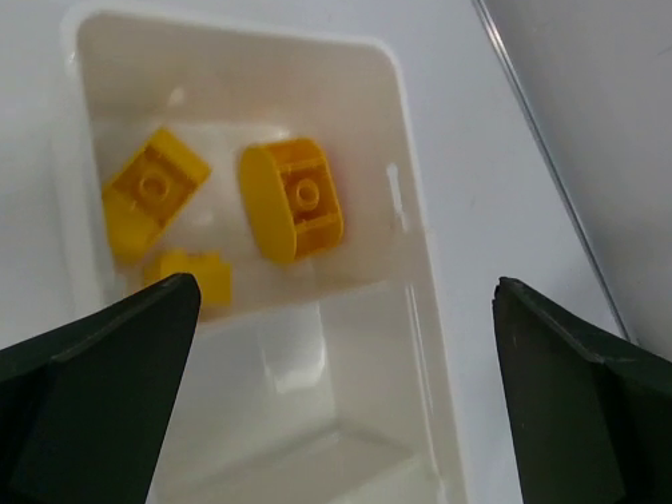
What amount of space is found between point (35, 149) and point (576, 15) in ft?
1.413

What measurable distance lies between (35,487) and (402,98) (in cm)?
20.2

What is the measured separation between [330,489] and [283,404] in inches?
2.36

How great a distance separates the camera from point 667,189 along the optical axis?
0.471m

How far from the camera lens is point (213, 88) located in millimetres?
238

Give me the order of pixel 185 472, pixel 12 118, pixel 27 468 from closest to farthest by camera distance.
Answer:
pixel 27 468 → pixel 12 118 → pixel 185 472

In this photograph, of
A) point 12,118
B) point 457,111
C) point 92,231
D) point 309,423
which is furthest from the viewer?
point 457,111

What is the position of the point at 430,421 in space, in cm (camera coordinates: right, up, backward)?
(4.5, -8.0, -24.8)

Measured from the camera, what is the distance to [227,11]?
0.950 ft

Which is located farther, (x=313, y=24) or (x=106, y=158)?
(x=313, y=24)

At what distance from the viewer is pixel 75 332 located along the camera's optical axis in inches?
4.10

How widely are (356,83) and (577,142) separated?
34.1 cm

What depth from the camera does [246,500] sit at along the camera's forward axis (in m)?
0.244

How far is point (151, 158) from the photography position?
239 mm

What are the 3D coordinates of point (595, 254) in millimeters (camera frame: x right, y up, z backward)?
(253, -3, -500)

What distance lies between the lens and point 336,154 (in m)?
0.277

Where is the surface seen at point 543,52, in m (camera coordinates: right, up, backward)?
(0.195, 0.188, -0.477)

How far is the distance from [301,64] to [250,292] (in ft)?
0.389

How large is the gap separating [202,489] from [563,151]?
1.457 ft

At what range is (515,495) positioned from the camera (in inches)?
15.58

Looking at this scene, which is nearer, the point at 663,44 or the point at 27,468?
the point at 27,468

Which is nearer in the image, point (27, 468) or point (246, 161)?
point (27, 468)

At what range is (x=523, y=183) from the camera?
17.24 inches
